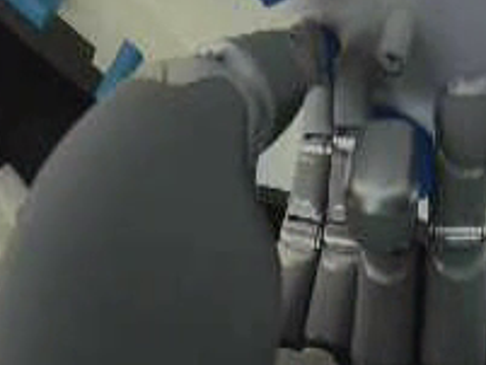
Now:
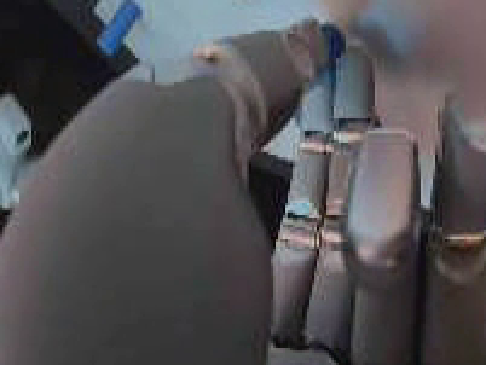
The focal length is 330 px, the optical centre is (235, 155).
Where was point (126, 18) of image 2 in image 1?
[126, 63]
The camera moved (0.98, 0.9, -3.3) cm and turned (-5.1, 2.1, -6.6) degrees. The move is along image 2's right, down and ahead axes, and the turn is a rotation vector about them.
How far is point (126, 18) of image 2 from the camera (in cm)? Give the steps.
Same point in image 1: (126, 63)
Lens distortion: too large to triangulate
Depth: about 22.8 cm
